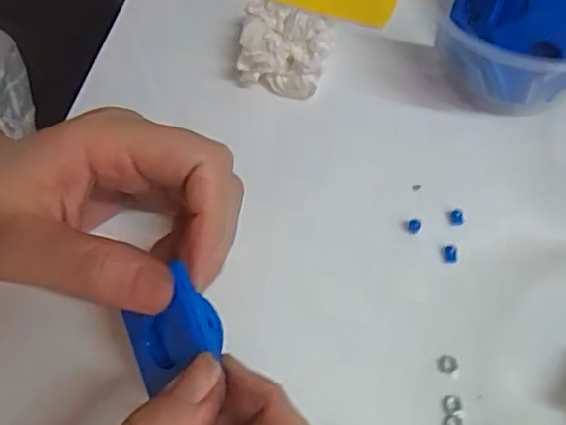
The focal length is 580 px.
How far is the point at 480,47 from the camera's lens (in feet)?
0.795

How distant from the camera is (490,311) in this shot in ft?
0.833

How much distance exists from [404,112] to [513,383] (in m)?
0.139

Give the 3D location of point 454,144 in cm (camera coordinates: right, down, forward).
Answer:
(8.7, -3.4, 28.9)

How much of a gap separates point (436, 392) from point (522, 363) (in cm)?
3.8

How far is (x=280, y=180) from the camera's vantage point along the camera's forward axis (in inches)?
11.54

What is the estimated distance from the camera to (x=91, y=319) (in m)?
0.263

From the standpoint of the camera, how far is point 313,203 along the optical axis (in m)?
0.286

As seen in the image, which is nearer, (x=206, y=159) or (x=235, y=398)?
(x=235, y=398)

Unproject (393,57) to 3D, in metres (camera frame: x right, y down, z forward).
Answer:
(0.062, -0.087, 0.317)

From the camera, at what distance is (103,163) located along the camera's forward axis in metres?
0.209

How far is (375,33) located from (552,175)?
124 millimetres

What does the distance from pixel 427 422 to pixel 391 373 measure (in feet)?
0.075

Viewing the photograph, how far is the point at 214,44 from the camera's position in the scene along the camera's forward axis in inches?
12.94

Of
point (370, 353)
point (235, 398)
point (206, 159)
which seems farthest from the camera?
point (370, 353)

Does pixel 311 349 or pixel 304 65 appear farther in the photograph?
pixel 304 65

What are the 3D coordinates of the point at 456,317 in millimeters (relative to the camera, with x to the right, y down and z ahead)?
(76, 45, 255)

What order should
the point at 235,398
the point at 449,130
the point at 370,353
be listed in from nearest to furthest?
the point at 235,398
the point at 370,353
the point at 449,130

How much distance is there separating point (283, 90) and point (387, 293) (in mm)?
119

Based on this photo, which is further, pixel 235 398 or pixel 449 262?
pixel 449 262

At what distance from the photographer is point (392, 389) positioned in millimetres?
245

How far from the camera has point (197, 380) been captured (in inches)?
7.23

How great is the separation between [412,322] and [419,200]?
0.059 m
